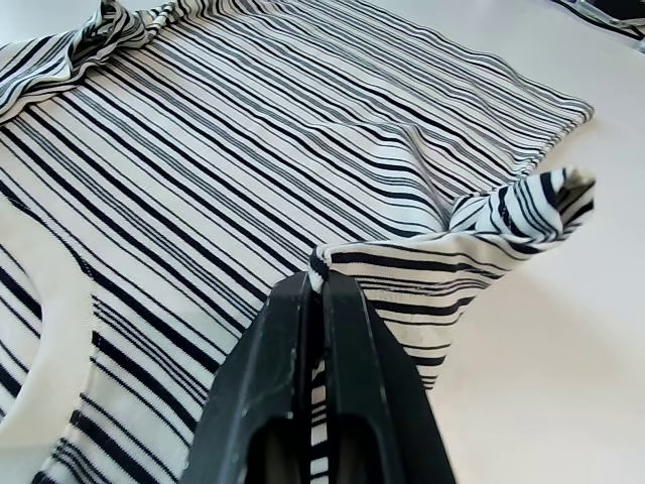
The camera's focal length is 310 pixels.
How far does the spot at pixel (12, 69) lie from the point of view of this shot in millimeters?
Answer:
186
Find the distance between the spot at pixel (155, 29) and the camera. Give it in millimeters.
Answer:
245
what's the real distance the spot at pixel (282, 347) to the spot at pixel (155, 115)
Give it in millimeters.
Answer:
194
